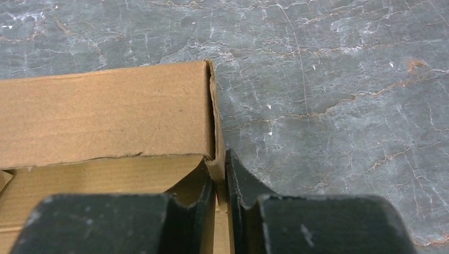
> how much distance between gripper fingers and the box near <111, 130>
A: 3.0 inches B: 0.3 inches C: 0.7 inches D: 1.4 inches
A
